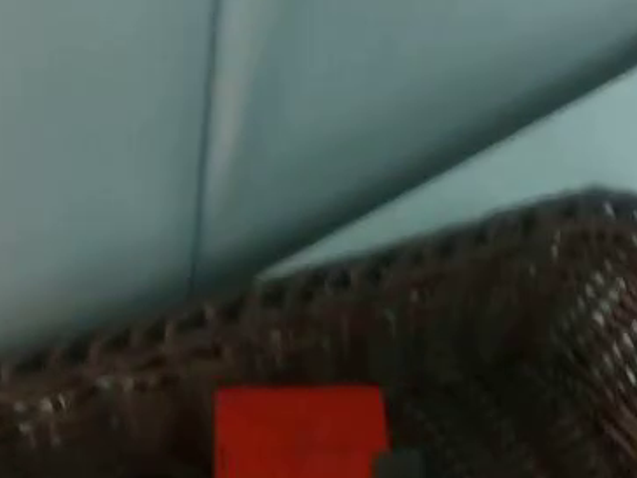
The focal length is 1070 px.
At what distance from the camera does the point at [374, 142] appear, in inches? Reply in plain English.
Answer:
Depth: 17.1 in.
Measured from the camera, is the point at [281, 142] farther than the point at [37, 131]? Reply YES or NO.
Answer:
YES
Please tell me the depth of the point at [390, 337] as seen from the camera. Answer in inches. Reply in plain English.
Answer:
13.6 in.
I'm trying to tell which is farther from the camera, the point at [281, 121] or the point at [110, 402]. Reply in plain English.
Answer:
The point at [281, 121].
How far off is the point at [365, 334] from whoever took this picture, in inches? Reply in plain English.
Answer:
Approximately 13.4 in.
